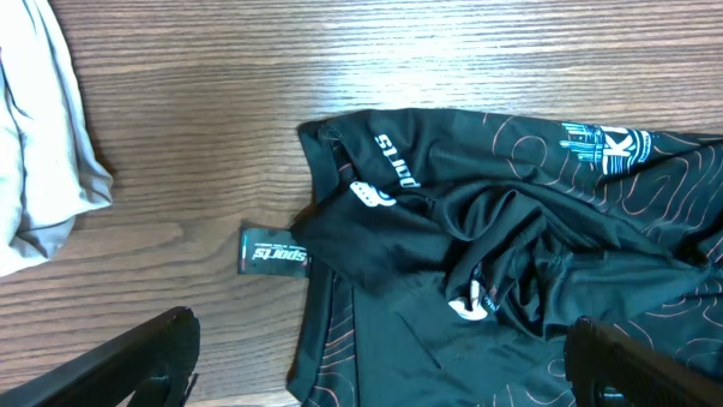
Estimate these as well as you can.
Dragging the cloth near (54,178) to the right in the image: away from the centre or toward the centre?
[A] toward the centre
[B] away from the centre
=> [A]
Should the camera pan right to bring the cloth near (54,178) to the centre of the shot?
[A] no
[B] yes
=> [A]
